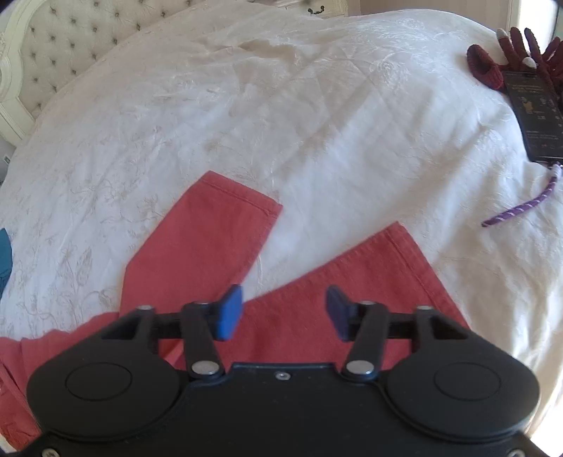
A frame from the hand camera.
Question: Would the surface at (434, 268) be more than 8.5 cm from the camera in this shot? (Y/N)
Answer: Y

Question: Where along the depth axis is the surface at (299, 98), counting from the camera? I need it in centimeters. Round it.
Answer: 33 cm

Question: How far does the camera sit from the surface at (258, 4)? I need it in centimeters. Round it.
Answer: 83 cm

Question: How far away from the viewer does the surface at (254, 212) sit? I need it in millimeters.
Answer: 282 mm

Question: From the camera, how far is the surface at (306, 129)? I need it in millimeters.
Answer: 304 mm

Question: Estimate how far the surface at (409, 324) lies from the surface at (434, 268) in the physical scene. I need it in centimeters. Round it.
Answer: 15 cm

